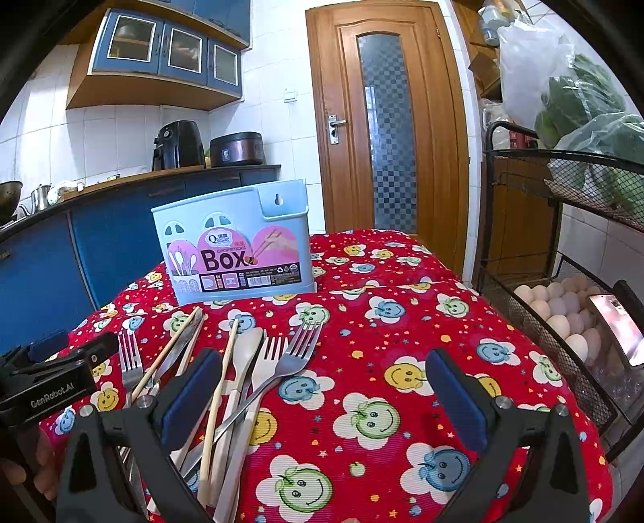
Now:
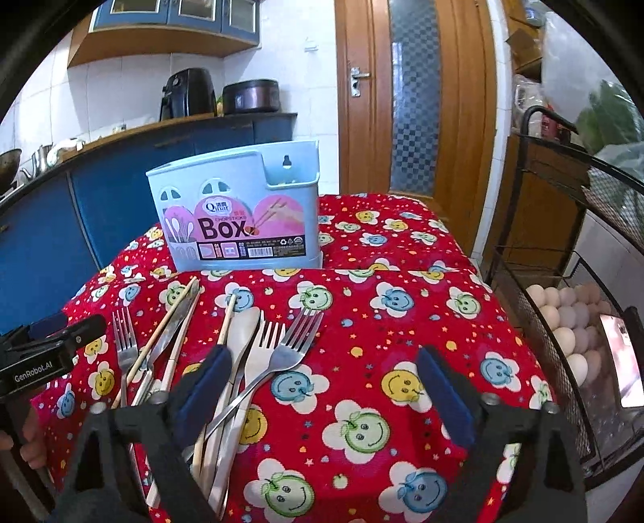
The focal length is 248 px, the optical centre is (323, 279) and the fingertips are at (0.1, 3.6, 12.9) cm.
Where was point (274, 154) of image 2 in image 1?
[268, 191]
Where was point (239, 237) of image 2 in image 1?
[239, 267]
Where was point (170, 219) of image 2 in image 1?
[173, 252]
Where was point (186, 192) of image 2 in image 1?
[189, 226]
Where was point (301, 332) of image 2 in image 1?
[303, 342]
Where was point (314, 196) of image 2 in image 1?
[306, 227]
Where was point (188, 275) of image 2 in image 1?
[190, 306]
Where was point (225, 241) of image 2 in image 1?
[226, 271]
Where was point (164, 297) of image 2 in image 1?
[169, 325]
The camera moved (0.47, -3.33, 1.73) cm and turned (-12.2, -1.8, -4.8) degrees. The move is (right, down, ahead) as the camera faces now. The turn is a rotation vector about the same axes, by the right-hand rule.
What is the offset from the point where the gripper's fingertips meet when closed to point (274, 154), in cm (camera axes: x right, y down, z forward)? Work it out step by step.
Match in image 1: (268, 191)
Lens distortion: too large to triangulate
Depth ~ 25.0 cm
Right of the camera ~ -5.5 cm
Down from the camera ~ -14.2 cm
From the fingertips = (right, down, depth) - fingertips = (-5.5, -14.2, 25.0) - (0.1, 3.6, 12.9) = (-5.6, -17.8, 12.1) cm
If I closed now, would that point be between the fingertips? no
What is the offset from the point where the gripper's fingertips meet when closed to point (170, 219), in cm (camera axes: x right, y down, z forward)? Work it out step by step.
Match in image 1: (173, 252)
Lens distortion: too large to triangulate
Depth ~ 23.3 cm
Right of the camera ~ -17.2 cm
Down from the camera ~ -6.8 cm
From the fingertips = (right, down, depth) - fingertips = (-17.2, -6.8, 23.3) - (0.1, 3.6, 12.9) = (-17.3, -10.4, 10.4) cm
If I closed now, would that point be between the fingertips? no
